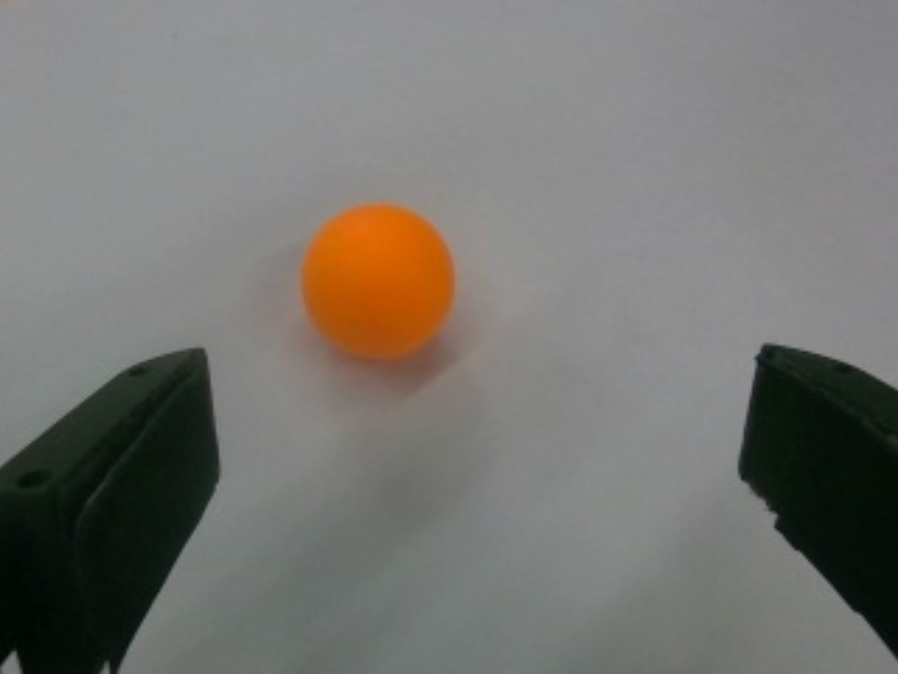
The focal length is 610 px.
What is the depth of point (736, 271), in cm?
20.5
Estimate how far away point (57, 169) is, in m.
0.196
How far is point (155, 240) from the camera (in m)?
0.186
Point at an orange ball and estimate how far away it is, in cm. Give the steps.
Pixel: (380, 271)
Opposite edges: (301, 282), (453, 282)
Apparent span = 453 - 301 = 152 px
Physical span ≈ 3.8 cm
Depth = focal length · physical span / apparent span = 610 · 3.8 / 152 = 15.2 cm
